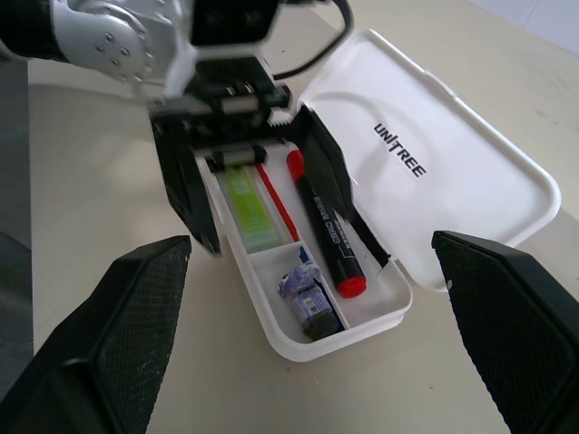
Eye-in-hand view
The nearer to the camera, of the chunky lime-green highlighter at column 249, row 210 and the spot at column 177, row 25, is the spot at column 177, row 25.
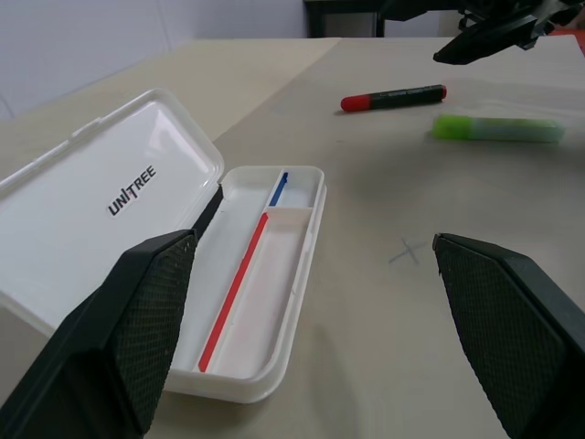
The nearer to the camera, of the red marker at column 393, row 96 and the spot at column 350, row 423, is the spot at column 350, row 423.
